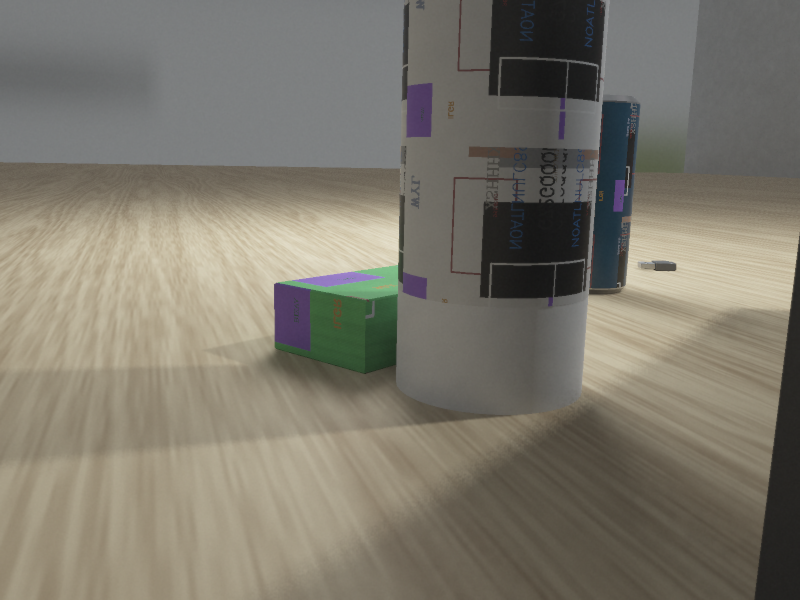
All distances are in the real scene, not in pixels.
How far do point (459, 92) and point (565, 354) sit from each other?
0.103 meters

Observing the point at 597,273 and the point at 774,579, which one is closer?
the point at 774,579

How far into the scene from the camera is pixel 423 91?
266 millimetres

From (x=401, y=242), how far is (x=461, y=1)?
0.294ft

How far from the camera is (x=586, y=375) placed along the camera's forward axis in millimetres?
325

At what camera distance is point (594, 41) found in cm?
26.0

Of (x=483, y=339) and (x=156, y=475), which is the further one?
(x=483, y=339)

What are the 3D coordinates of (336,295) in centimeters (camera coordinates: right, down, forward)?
(-2.8, -0.2, 32.4)

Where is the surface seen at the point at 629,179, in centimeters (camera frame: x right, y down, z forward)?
(15.6, -8.2, 50.8)

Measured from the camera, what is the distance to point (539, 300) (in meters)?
0.267

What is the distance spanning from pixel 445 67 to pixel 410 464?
0.134 meters

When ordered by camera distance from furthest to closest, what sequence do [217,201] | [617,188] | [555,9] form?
[217,201]
[617,188]
[555,9]

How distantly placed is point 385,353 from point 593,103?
0.441ft

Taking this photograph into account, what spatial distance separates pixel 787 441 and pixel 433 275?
0.147m

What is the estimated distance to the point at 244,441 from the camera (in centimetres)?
24.3

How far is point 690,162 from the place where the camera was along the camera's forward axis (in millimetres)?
5566

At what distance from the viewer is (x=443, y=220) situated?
0.876ft

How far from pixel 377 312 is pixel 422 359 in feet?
0.146

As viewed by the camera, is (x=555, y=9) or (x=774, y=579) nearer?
(x=774, y=579)

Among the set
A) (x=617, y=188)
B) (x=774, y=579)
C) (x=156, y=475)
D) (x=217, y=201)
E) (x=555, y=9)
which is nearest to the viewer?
(x=774, y=579)

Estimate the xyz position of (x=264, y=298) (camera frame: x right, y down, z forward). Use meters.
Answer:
(-0.087, -0.001, 0.480)

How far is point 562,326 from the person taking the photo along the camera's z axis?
0.901 ft

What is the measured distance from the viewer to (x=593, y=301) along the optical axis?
0.494m
